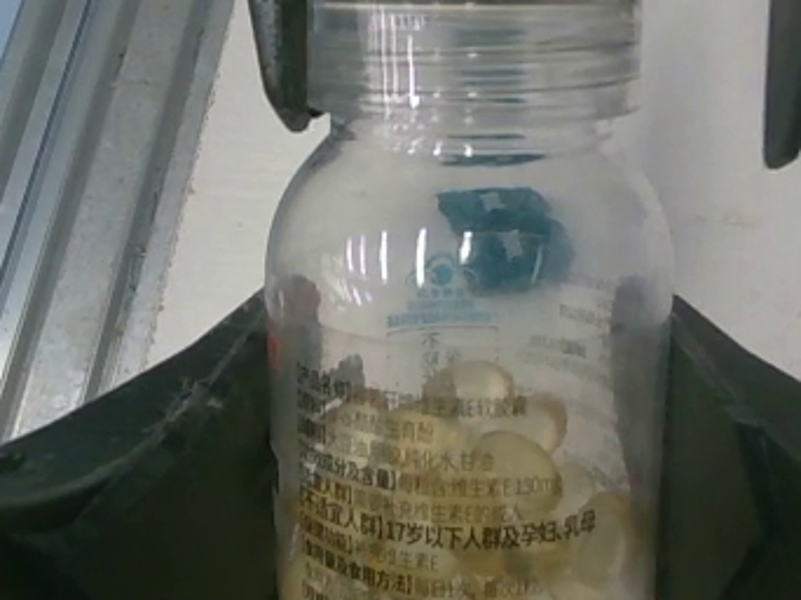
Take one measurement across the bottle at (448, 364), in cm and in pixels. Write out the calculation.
Physical size ≈ 4.7 cm
Edges: (272, 364), (663, 364)
Size in the image = 663 - 272 = 391 px
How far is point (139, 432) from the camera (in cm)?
8.5
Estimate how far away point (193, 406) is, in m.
0.09
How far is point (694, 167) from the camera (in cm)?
33.9
